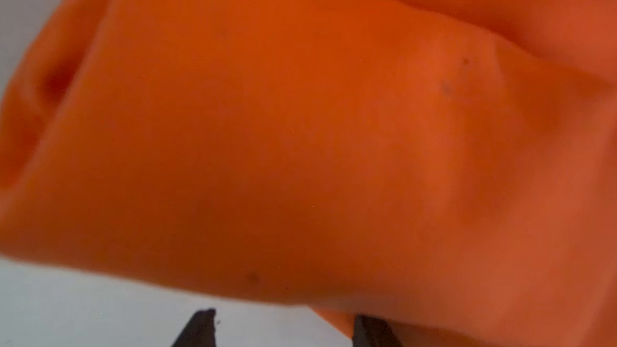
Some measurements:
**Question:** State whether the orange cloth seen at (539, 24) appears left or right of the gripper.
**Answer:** Hmm, right.

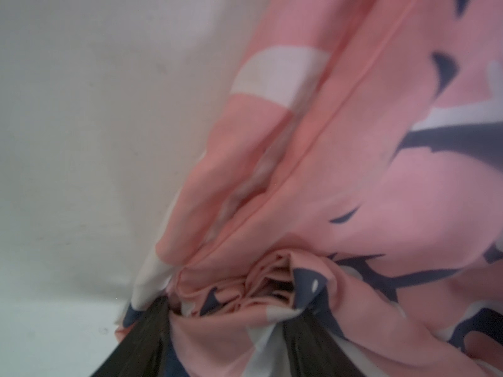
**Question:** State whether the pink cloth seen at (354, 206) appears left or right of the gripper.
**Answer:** Hmm, right.

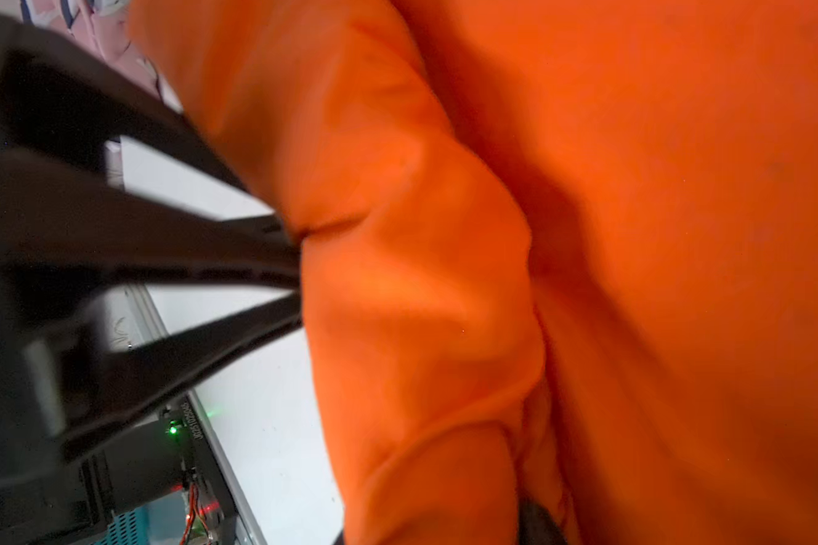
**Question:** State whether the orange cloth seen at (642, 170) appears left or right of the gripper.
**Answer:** Hmm, right.

